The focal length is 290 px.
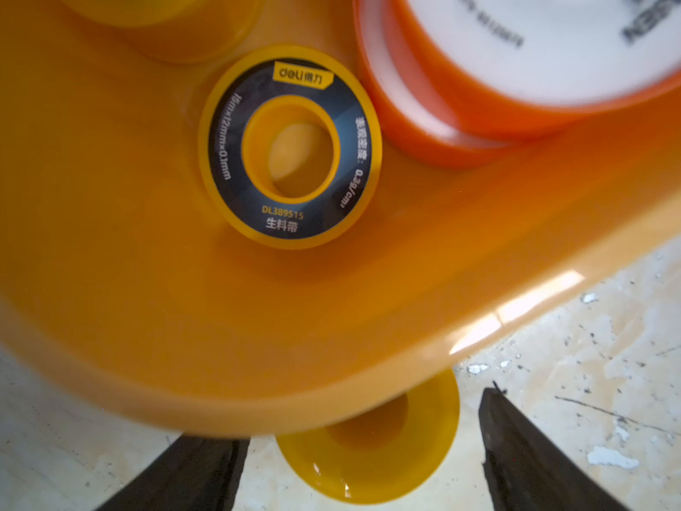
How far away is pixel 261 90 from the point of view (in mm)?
81

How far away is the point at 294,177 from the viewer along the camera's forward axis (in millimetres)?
99

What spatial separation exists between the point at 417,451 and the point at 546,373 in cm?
5.9

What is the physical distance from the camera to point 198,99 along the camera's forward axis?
0.319 ft

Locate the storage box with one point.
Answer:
[169,309]

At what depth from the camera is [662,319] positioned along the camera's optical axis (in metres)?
0.10

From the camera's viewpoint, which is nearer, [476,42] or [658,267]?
[476,42]

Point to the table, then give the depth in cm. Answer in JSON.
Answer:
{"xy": [610, 354], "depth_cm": 10.3}

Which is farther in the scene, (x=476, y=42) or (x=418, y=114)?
(x=418, y=114)

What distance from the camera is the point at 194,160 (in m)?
0.10

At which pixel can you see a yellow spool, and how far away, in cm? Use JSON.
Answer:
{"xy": [371, 465], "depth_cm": 8.9}

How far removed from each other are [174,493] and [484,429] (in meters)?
0.09

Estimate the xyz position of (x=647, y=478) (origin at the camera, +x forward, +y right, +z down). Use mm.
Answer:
(109, 123, 84)

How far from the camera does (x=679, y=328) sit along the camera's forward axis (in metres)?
0.10

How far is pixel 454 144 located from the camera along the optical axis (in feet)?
0.24

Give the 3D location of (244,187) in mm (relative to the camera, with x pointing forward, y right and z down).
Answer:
(84, -27, -19)

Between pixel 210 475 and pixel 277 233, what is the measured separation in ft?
0.21

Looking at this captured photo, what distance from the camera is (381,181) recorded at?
9.6 cm

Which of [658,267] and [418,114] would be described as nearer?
[418,114]

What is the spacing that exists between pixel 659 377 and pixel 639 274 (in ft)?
0.13
